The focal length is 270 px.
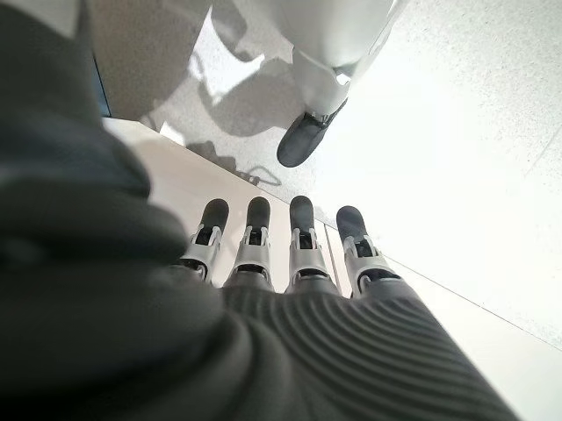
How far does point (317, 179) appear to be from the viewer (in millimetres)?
564

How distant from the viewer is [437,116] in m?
0.50

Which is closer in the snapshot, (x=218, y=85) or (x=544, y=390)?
(x=544, y=390)

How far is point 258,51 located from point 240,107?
110 mm

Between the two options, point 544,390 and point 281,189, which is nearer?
point 544,390

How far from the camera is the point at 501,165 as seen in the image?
0.51m

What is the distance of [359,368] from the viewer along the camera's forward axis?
5.8 cm

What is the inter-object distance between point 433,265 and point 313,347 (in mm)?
605

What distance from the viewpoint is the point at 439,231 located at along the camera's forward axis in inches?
21.53

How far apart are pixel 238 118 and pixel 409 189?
1.205ft

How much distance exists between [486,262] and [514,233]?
7.2 cm

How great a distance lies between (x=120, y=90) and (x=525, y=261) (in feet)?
2.88

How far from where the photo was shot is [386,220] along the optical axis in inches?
21.95

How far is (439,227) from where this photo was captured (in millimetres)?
546

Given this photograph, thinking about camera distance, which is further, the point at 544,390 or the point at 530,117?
the point at 530,117

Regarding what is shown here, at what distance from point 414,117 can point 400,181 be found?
12.0cm

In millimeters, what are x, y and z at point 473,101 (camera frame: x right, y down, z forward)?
(362, -159, 487)

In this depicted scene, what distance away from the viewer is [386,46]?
18.95 inches

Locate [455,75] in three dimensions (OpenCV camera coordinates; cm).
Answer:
(32.7, -20.0, 48.1)

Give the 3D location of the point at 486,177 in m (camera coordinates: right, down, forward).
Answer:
(0.405, -0.029, 0.514)

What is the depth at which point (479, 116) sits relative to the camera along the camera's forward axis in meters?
0.49
